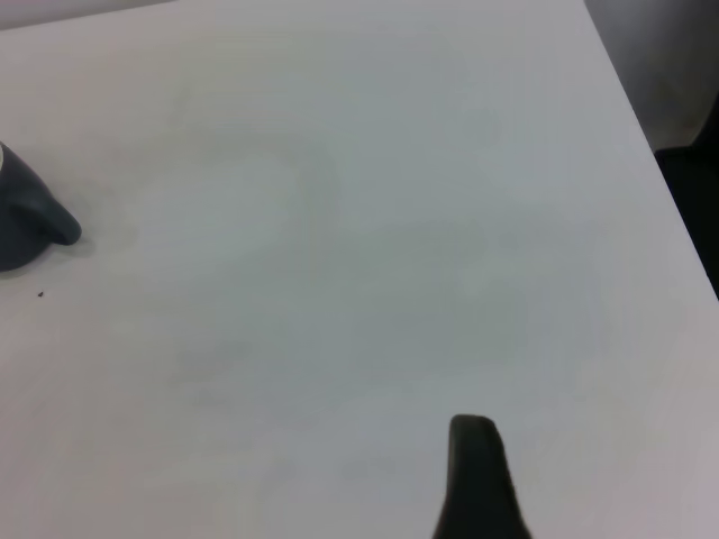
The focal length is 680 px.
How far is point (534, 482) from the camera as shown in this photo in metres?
0.444

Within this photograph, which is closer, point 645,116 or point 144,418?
point 144,418

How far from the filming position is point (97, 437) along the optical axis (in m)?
0.483

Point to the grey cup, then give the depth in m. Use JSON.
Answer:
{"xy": [23, 219], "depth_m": 0.527}

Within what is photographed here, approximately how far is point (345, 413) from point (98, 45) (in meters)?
0.458

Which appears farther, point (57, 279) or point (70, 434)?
point (57, 279)

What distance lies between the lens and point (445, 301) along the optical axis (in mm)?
514

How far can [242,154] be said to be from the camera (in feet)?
1.973

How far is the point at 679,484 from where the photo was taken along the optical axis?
43.7 centimetres

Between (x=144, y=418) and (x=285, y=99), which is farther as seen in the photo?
(x=285, y=99)

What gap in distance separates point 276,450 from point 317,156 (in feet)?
0.845

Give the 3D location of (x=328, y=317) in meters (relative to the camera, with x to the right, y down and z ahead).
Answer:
(-0.019, 0.032, 0.516)

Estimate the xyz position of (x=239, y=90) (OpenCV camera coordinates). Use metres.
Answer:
(-0.106, -0.173, 0.639)

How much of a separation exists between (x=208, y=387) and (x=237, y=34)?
14.49 inches

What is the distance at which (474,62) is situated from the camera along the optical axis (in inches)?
24.97

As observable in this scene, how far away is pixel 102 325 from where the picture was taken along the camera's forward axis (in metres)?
0.527

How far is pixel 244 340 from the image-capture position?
1.678ft

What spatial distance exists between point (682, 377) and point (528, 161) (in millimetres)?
210
